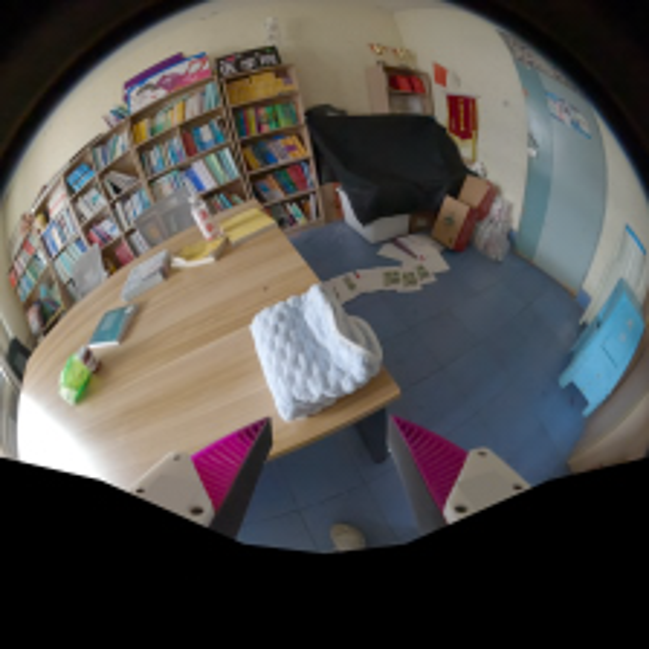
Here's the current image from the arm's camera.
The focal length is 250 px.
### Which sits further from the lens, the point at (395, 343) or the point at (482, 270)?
point at (482, 270)

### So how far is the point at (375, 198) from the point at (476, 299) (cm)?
101

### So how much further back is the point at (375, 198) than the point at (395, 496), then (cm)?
87

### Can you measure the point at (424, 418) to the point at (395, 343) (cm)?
44

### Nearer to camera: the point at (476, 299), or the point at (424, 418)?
point at (424, 418)

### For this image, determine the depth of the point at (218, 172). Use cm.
169

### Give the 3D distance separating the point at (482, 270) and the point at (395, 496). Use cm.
158

